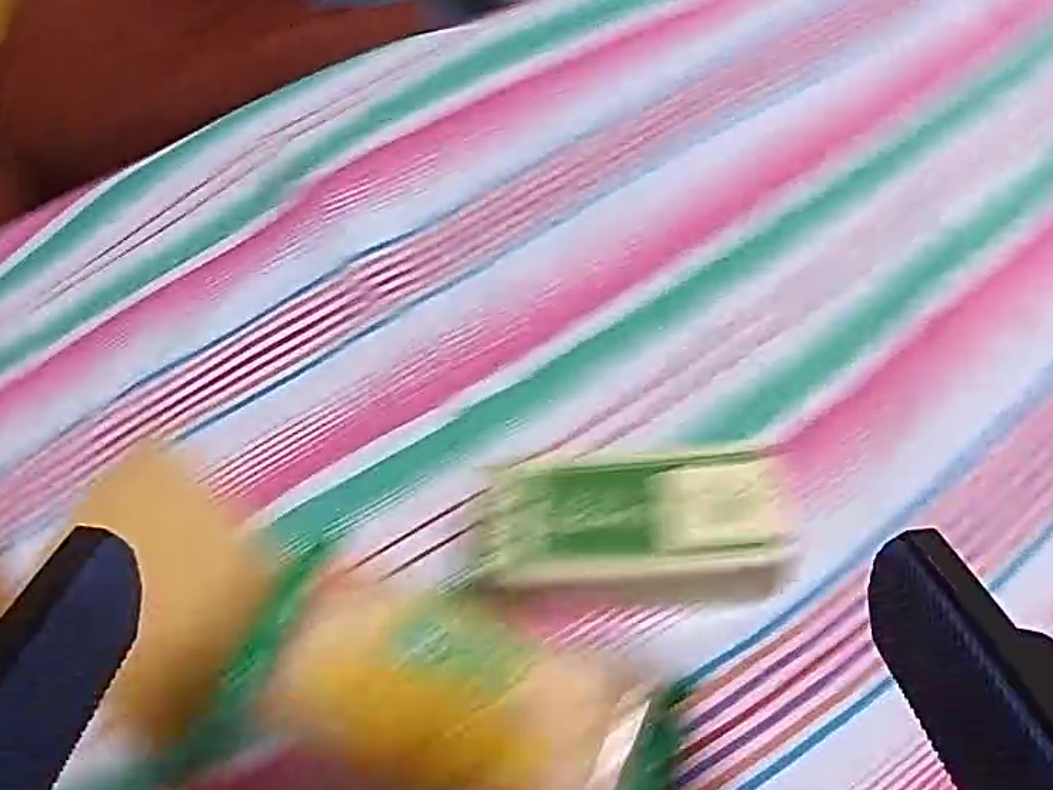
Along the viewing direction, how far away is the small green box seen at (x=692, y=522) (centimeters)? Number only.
19.7
